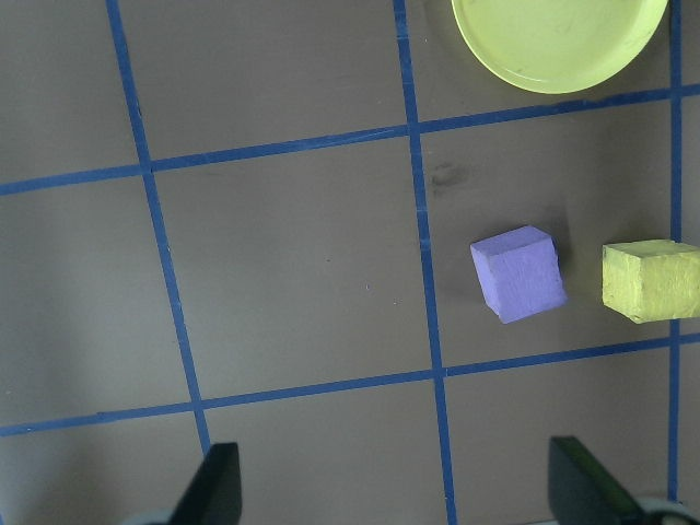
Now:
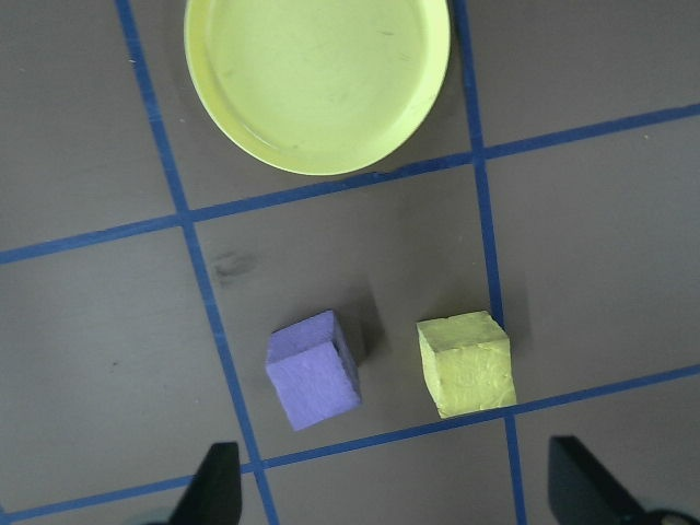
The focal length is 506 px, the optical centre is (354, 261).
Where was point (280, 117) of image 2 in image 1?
[512, 43]
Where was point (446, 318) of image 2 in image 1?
[631, 243]
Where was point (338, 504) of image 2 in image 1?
[505, 420]
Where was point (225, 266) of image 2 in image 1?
[441, 176]
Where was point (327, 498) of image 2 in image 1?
[496, 412]
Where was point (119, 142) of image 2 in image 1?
[369, 56]
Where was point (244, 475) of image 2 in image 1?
[425, 381]
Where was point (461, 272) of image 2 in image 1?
[648, 200]
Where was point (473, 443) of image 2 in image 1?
[638, 369]
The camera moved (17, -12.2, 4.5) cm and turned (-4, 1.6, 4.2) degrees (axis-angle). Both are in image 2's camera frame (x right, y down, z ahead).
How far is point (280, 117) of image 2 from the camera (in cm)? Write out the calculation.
Same point in image 1: (512, 43)
Lens distortion: small
With the camera's turn undone = (512, 43) rotated by (4, -1.6, -4.2) degrees = (484, -9)
Disparity in x = 484 - 280 = 204 px
Pixels from centre = 484 - 354 = 130 px
Depth = (focal length · move right - pixels from centre · move ahead) / disparity = (506 · 17 - 130 · 4.5) / 204 = (8602 - 585) / 204 = 8017 / 204 = 39.3 cm
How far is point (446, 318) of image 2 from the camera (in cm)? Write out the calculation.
Same point in image 1: (631, 243)
Lens distortion: small
With the camera's turn undone = (631, 243) rotated by (4, -1.6, -4.2) degrees = (611, 188)
Disparity in x = 611 - 446 = 165 px
Pixels from centre = 611 - 354 = 257 px
Depth = (focal length · move right - pixels from centre · move ahead) / disparity = (506 · 17 - 257 · 4.5) / 165 = (8602 - 1156.5) / 165 = 7445.5 / 165 = 45.1 cm
